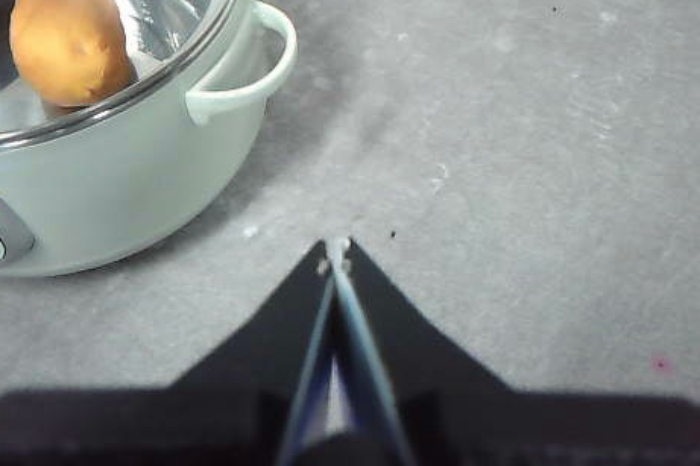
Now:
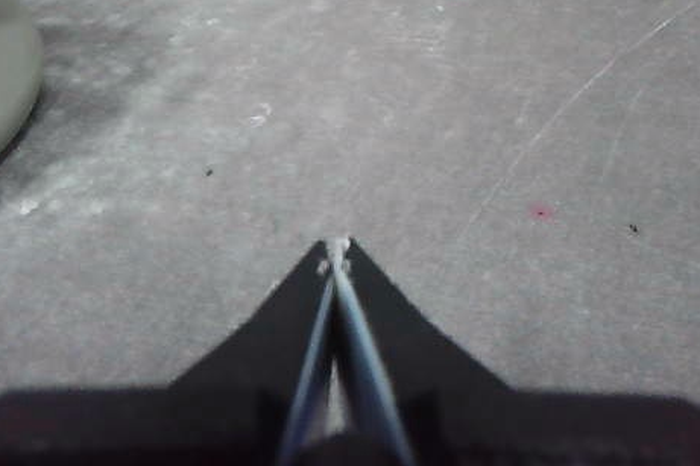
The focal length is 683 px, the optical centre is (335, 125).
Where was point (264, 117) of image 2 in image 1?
[442, 182]
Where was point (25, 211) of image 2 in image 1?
[247, 234]
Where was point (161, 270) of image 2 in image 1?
hidden
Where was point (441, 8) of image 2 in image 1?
[620, 79]
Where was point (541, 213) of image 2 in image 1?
[661, 365]
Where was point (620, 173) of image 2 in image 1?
out of view
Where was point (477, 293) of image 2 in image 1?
hidden
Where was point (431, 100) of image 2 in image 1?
[591, 205]
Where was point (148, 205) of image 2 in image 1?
hidden
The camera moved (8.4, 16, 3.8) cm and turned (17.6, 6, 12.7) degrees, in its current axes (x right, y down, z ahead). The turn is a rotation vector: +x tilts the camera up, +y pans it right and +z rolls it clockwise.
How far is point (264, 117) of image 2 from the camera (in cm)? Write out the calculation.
In image 1: (442, 182)
Lens distortion: small
Corrected for the turn = (442, 182) rotated by (-17.6, -6, -12.7) degrees = (409, 383)
Parallax in y = 383 - 117 = 266 px
Pixels from centre = 383 - 125 = 258 px
Depth = (focal length * move down - pixels from centre * move ahead) / parallax = (683 * 16 - 258 * 3.8) / 266 = (10928 - 980.4) / 266 = 9947.6 / 266 = 37.4 cm
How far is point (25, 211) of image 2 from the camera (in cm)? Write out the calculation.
In image 1: (247, 234)
Lens distortion: small
Corrected for the turn = (247, 234) rotated by (-17.6, -6, -12.7) degrees = (214, 499)
Parallax in y = 499 - 211 = 288 px
Pixels from centre = 499 - 125 = 374 px
Depth = (focal length * move down - pixels from centre * move ahead) / parallax = (683 * 16 - 374 * 3.8) / 288 = (10928 - 1421.2) / 288 = 9506.8 / 288 = 33.0 cm
